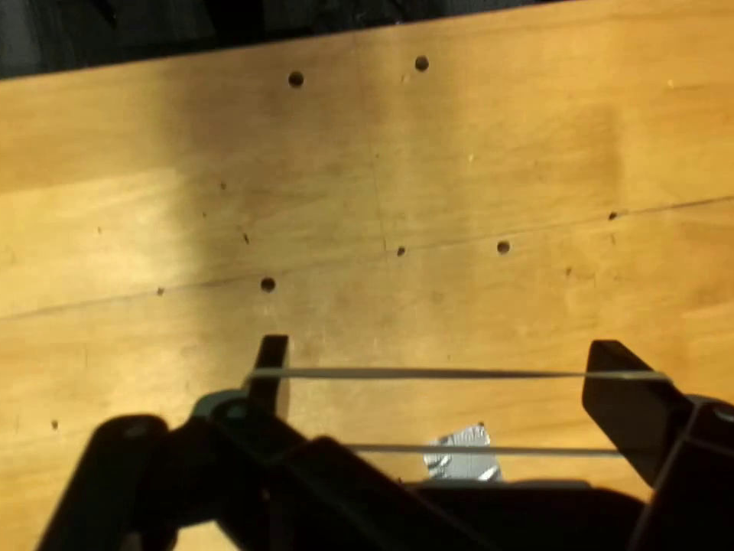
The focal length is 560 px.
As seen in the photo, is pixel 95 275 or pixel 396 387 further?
pixel 396 387

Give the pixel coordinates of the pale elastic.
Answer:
(439, 373)

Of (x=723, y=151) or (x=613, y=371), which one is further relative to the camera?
(x=723, y=151)

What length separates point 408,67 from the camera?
1.148 feet

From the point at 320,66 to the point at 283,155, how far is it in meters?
0.06

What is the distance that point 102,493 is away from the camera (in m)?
0.09

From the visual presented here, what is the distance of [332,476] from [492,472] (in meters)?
0.35

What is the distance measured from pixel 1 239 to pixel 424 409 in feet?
0.97

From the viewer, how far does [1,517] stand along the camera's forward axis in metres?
0.37

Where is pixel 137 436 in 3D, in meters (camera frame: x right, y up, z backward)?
(-0.043, -0.030, -0.101)

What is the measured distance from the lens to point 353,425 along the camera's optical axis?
388 mm

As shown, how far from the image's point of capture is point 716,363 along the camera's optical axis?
1.367 feet

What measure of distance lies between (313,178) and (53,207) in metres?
0.16

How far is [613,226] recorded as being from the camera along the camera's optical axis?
15.29 inches

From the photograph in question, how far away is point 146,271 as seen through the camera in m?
0.35

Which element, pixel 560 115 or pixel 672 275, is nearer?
pixel 560 115

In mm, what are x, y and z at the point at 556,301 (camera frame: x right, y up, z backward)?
(130, -18, -393)

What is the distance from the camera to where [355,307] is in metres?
0.37
